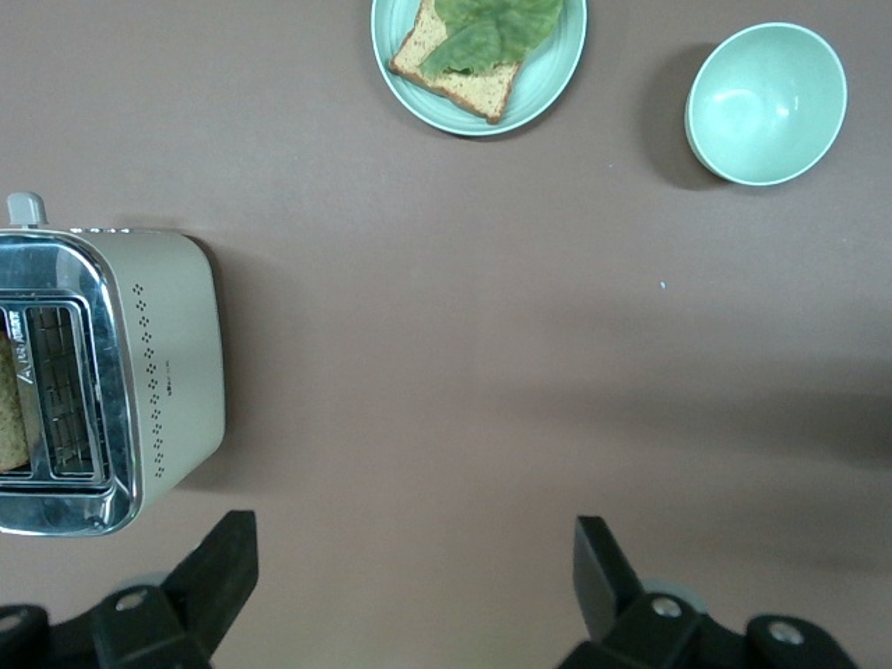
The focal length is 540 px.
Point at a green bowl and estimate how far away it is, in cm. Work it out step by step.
Position in the image: (765, 103)
Endpoints: (713, 51), (820, 158)
Apparent size = √((820 - 713)² + (158 - 51)²) = 151 px
Actual size ≈ 13.7 cm
Depth = focal length · actual size / apparent size = 540 · 13.7 / 151 = 49.0 cm
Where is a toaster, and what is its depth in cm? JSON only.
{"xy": [112, 379], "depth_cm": 41.9}
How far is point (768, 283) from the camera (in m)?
0.555
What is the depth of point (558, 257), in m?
0.560
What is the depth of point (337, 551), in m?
0.636
